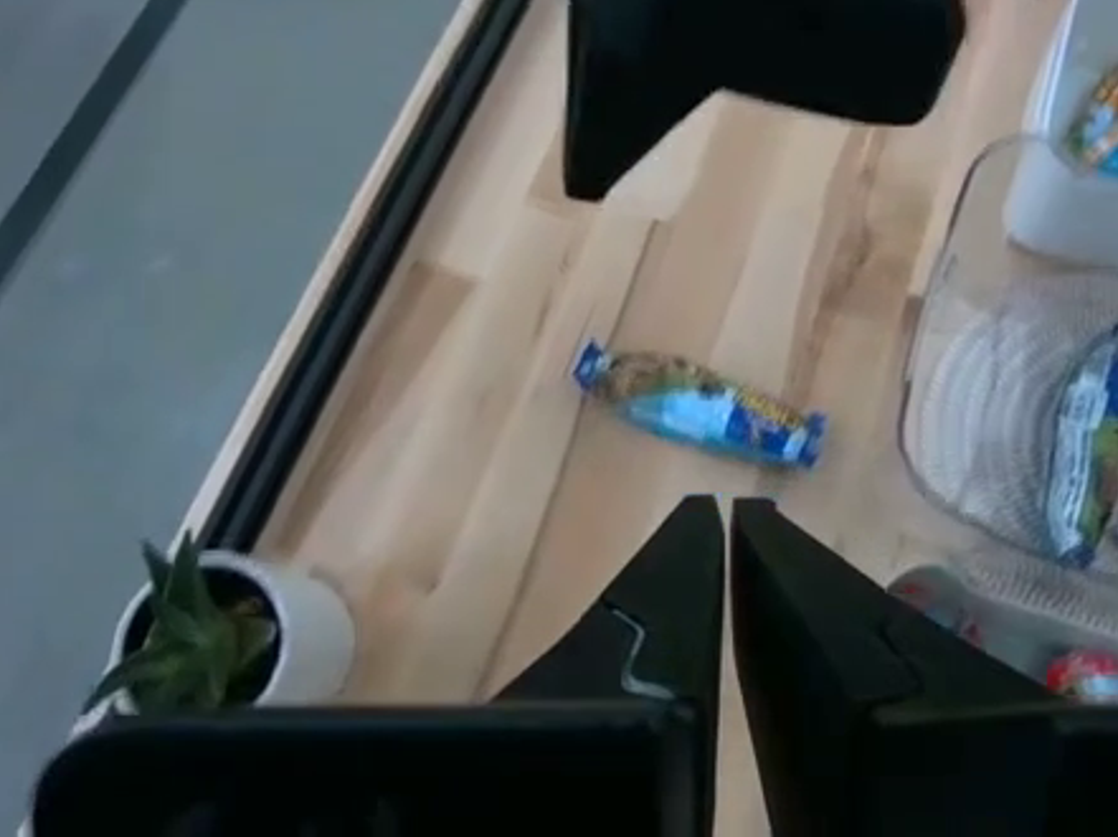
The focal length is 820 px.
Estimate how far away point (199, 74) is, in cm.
155.3
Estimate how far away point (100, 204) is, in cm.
147.5
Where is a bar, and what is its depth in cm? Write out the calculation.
Position in the image: (693, 402)
Opposite edges: (576, 360), (817, 455)
Size in pixels = sqrt((817 - 576)**2 + (455 - 360)**2) = 259 px
True size ~ 13.0 cm
Depth = focal length * true size / size in pixels = 820 * 13.0 / 259 = 41.2 cm
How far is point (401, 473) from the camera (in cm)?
42.4
